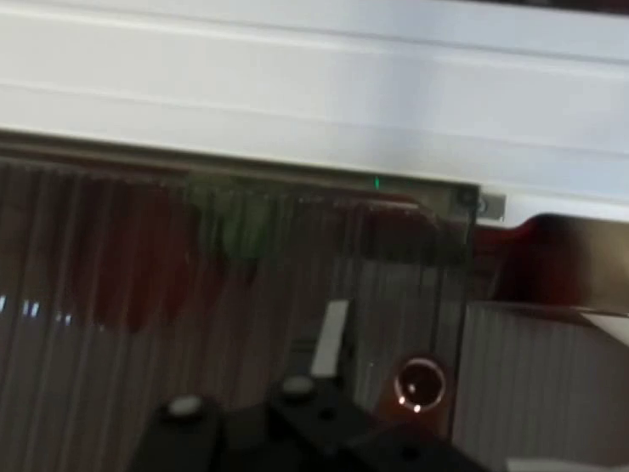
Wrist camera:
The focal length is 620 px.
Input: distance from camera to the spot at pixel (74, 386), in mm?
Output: 219 millimeters.
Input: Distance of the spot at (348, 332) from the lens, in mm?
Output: 139 millimeters.
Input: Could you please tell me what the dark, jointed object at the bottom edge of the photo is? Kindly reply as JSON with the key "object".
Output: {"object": "gripper"}
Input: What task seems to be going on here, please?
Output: Possibly opening or closing a see-through panel
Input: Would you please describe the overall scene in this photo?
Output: This is a slightly blurry close-up of a ribbed, see-through panel beneath a broad white ledge. Blurred red and green shapes show through the panel, and a reddish-brown piece with a shiny round ring is near its lower right. Dark mechanical parts reach in from the bottom edge.
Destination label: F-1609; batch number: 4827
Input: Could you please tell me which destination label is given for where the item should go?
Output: The destination label given is F-1609.
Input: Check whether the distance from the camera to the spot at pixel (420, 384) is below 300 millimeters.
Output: Yep.
